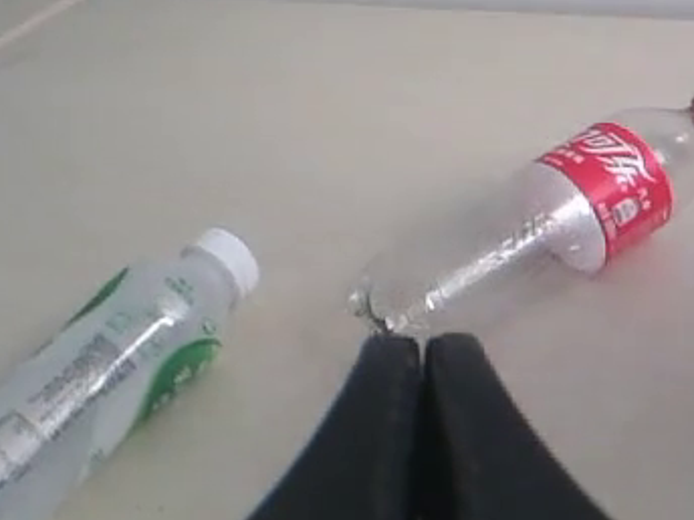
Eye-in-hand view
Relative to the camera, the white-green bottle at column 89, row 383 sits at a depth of 464 mm.
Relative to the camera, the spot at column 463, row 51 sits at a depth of 733 mm.
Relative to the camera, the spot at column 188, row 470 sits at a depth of 478 mm.
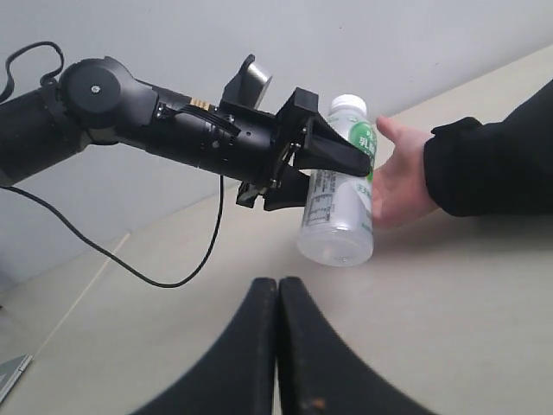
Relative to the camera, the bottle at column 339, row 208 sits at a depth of 348 mm.
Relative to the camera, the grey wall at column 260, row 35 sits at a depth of 677 mm.
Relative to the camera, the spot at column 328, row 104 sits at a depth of 722 mm.
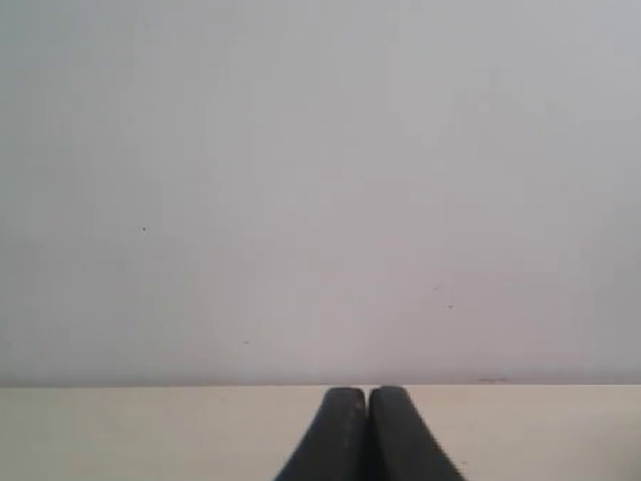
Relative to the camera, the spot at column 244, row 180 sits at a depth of 669 mm.
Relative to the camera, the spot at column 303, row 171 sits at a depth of 663 mm.
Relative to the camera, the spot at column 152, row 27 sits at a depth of 634 mm.
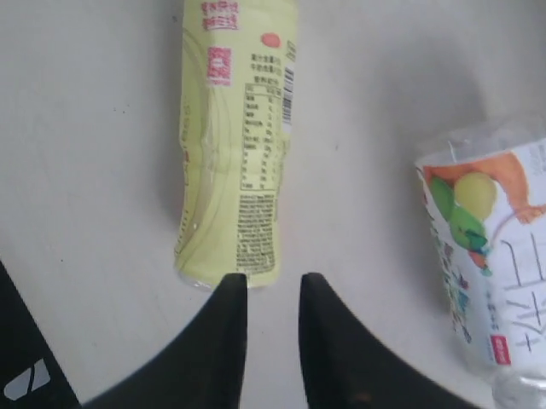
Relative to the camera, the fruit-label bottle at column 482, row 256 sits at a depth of 220 mm.
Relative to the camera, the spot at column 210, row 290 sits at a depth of 227 mm.
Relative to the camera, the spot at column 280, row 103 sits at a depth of 225 mm.
